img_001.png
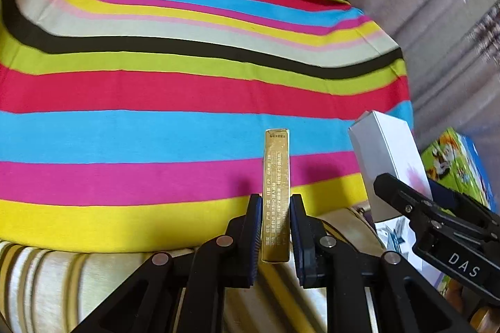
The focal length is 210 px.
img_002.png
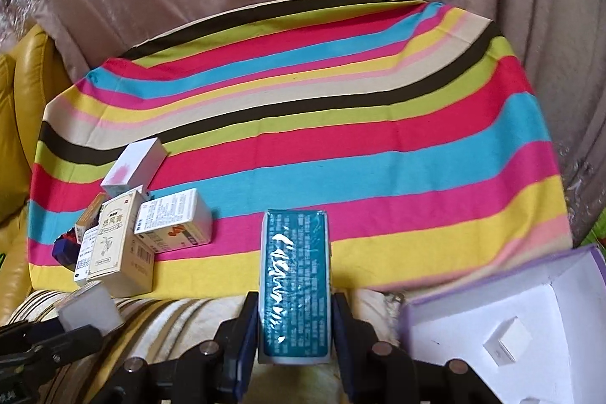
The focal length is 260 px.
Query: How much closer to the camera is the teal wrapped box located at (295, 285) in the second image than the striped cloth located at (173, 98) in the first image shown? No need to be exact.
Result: 13 cm
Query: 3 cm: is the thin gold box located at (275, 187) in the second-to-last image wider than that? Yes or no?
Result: no
